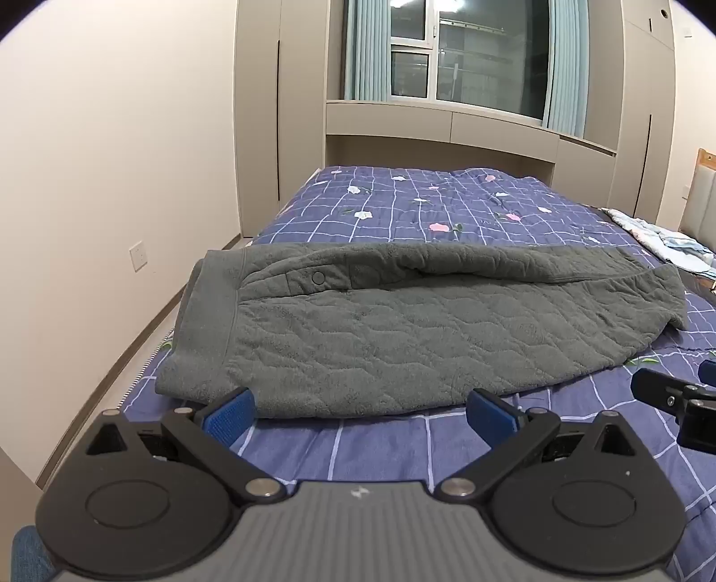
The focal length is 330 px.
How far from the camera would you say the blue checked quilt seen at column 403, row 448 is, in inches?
8.7 inches
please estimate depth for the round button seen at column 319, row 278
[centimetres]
38.8 centimetres
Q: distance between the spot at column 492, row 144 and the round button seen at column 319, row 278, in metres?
1.695 metres
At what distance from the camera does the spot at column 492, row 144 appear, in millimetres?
1591 millimetres
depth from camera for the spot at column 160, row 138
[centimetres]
103.9 centimetres
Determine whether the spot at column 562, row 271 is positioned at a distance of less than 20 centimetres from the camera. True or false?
false
